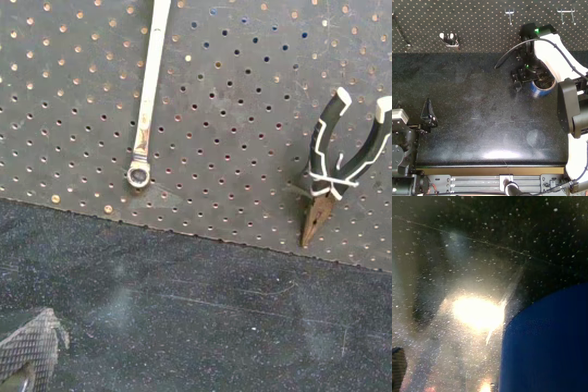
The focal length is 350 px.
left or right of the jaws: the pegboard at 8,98 left
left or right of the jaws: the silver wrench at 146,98 left
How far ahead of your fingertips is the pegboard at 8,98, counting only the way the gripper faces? approx. 235 millimetres
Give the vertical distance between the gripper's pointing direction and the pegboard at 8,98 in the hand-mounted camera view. 13 millimetres up
